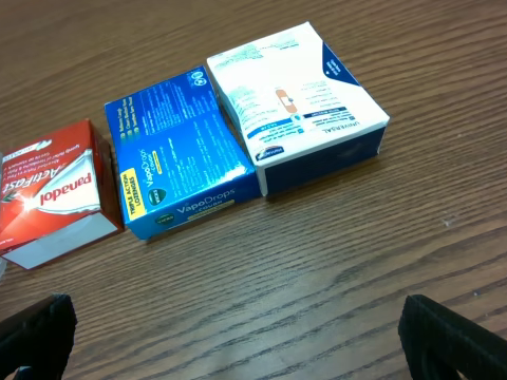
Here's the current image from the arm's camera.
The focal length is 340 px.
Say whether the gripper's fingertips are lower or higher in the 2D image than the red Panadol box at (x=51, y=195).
Lower.

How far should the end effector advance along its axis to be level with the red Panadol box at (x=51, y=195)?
12.7 centimetres.

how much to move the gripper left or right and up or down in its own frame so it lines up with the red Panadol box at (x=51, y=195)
11.8 centimetres left and 2.5 centimetres down.

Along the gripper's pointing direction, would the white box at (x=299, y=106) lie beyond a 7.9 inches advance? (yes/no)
No.

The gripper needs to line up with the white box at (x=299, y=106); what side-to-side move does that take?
3.9 centimetres right.

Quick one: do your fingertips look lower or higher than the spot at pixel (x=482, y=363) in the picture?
Higher.

